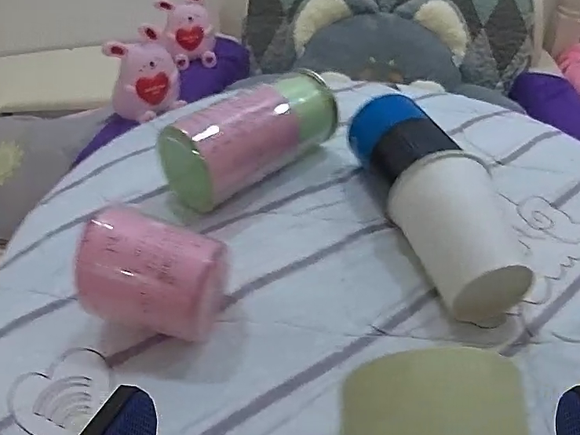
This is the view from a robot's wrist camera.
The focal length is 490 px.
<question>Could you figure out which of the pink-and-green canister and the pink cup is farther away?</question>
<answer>pink-and-green canister</answer>
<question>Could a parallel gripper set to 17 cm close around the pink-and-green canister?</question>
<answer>yes</answer>
